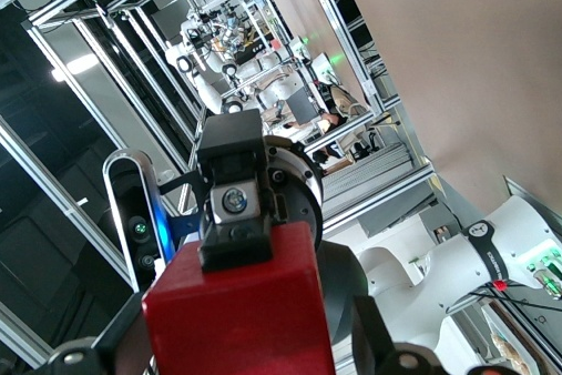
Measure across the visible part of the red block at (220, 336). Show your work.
Real span ≈ 5.3 cm
Edges: (153, 348), (325, 318)
Span in pixels = sqrt((325 - 153)^2 + (348 - 318)^2) = 175 px
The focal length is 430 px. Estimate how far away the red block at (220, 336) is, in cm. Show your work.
Distance from the camera = focal length * real span / span in pixels = 430 * 5.3 / 175 = 13.0 cm
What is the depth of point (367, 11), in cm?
129.9
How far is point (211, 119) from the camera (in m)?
0.190
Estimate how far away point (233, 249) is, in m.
0.139
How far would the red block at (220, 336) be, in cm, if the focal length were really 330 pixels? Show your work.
Distance from the camera = focal length * real span / span in pixels = 330 * 5.3 / 175 = 10.0 cm
